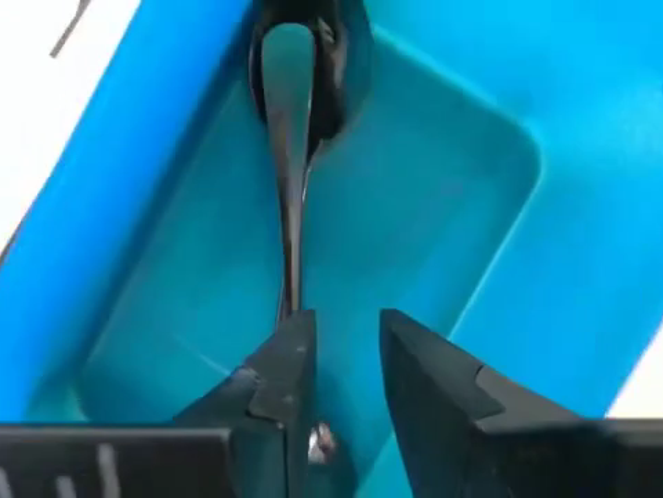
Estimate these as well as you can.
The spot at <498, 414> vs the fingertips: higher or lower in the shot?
lower

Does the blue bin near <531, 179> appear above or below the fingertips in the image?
above

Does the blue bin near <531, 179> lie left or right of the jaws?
right

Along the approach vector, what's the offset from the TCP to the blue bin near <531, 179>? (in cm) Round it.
~6 centimetres

